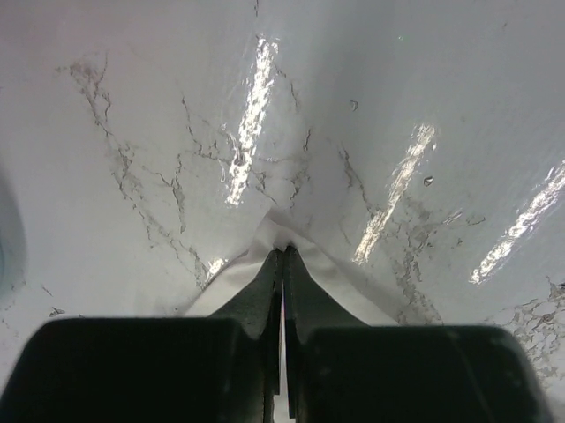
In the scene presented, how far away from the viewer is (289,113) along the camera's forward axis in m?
0.119

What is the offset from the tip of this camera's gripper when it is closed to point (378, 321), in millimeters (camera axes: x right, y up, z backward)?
(45, -33, -15)

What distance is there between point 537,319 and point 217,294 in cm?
14.7

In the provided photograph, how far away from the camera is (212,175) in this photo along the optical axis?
136mm

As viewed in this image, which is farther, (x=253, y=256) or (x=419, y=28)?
(x=253, y=256)

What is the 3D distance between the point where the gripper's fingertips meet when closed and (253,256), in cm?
1.5

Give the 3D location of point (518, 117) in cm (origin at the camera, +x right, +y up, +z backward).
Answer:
(7.3, 3.0, -10.9)

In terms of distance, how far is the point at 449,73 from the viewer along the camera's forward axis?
0.344 ft

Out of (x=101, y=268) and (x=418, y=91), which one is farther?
(x=101, y=268)

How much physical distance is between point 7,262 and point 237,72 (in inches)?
6.54

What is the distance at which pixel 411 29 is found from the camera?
0.100m

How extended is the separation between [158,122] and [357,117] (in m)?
0.072

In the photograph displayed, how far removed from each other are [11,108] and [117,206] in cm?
5.3

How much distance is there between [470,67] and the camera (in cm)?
10.3

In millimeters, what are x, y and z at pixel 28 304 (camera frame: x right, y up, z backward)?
(-152, -54, -200)

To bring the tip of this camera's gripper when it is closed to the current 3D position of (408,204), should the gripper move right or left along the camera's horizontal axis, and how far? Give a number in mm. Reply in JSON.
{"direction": "right", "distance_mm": 47}

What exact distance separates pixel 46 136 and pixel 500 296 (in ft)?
0.658

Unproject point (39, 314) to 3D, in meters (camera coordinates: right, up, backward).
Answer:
(-0.148, -0.061, -0.204)

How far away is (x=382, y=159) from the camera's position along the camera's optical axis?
4.84 inches

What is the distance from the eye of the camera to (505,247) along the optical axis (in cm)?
13.5

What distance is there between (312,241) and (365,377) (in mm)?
116

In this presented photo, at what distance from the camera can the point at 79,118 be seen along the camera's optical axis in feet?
0.430

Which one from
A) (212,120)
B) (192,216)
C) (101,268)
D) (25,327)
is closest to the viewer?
(212,120)

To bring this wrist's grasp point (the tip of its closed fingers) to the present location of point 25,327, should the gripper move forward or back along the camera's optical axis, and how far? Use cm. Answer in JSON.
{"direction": "forward", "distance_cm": 6.4}

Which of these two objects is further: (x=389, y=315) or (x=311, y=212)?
(x=389, y=315)

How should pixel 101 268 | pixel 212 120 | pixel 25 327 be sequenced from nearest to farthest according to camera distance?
pixel 212 120, pixel 101 268, pixel 25 327

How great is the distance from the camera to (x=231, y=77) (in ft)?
0.377
